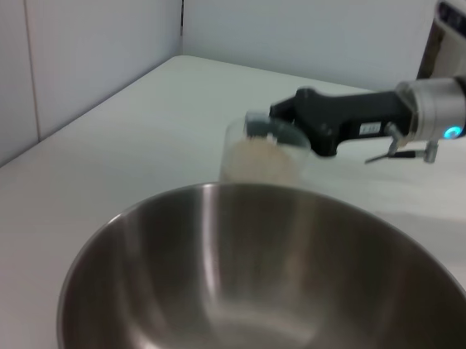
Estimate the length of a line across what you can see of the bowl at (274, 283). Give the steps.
Real size ≈ 21.0 cm
Opposite edges: (72, 266), (442, 266)
Size in pixels = 442 - 72 = 370 px
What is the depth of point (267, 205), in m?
0.363
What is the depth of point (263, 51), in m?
0.835
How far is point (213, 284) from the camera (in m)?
0.363
